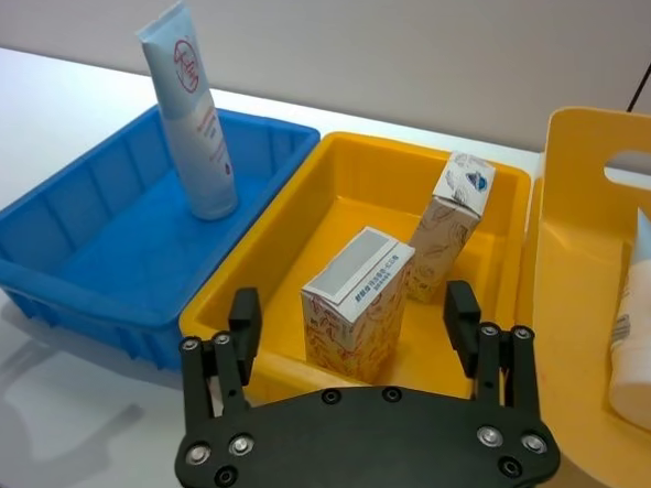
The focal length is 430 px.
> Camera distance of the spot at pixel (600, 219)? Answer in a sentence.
Looking through the camera, the spot at pixel (600, 219) is about 0.37 m away.
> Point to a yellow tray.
(347, 199)
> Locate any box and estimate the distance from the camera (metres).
(354, 297), 0.21 m
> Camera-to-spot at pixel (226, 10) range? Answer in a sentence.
The camera depth at the spot at pixel (226, 10) is 0.51 m.
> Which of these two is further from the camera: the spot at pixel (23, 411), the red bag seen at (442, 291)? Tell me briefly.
No red bag in view, so I can't say.
